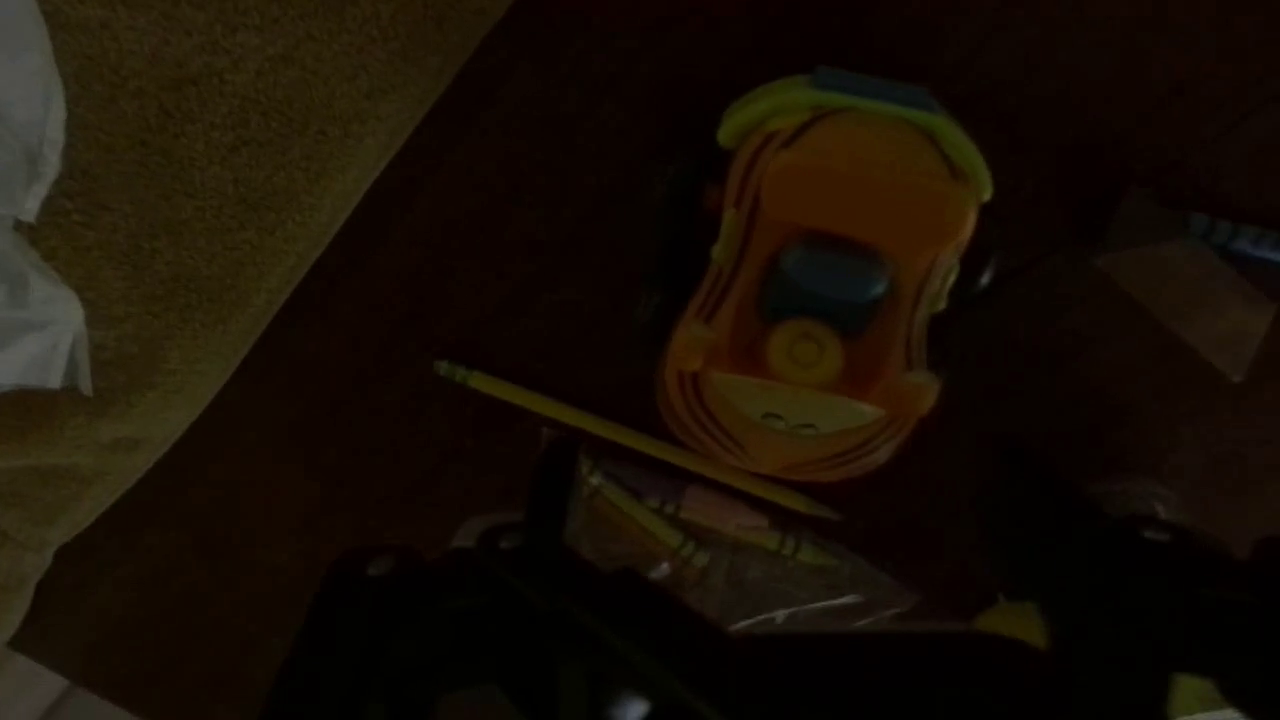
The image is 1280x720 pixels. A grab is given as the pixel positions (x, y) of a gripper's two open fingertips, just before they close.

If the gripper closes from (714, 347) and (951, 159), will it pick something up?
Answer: No

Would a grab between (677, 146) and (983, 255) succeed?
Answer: Yes

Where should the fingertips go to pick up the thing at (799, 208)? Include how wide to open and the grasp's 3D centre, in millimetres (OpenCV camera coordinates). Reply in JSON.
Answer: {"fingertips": [[663, 251], [973, 330]], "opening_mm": 90, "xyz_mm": [49, -21, 207]}

